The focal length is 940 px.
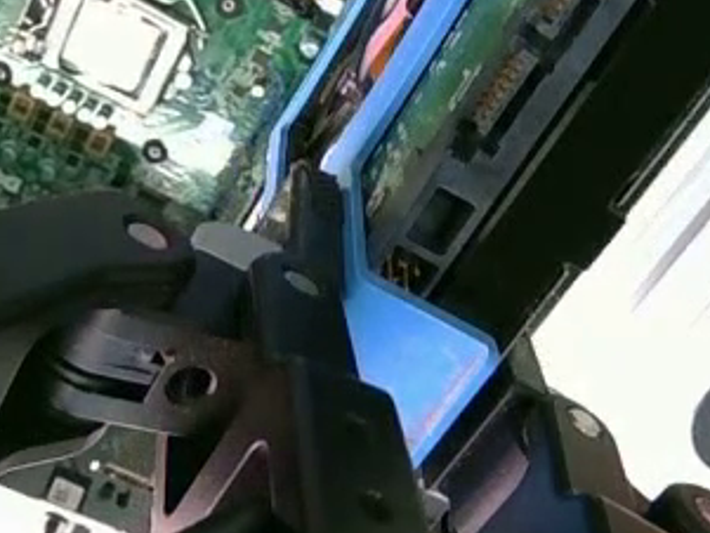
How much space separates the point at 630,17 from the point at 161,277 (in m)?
0.070

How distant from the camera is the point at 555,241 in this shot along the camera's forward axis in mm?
137

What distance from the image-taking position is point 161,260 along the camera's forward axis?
10.5cm

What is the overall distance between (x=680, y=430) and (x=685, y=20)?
1.498 ft

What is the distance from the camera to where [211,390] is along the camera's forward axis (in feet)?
0.351

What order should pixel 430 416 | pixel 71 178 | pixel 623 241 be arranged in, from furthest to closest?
pixel 623 241 → pixel 71 178 → pixel 430 416

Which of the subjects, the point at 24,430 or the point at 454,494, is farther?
the point at 454,494

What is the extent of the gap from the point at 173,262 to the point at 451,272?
4.7 centimetres

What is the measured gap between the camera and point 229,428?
100 millimetres

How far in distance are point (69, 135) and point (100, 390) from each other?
343 millimetres

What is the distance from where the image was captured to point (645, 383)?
522 millimetres

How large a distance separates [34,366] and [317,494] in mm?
40

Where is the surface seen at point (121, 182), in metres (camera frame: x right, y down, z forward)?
(-0.108, -0.038, 0.432)

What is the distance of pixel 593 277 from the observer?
0.490 metres

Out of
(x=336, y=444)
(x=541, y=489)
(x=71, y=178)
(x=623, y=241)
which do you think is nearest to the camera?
(x=336, y=444)

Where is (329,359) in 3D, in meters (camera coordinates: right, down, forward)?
(-0.003, 0.010, 0.103)

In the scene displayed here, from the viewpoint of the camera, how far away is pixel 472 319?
0.457ft

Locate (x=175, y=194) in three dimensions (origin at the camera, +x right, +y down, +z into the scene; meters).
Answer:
(-0.084, -0.033, 0.438)

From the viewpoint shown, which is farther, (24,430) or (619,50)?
(619,50)

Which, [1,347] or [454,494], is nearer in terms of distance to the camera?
[1,347]

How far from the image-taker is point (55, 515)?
0.323 metres

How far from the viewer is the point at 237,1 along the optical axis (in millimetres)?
400
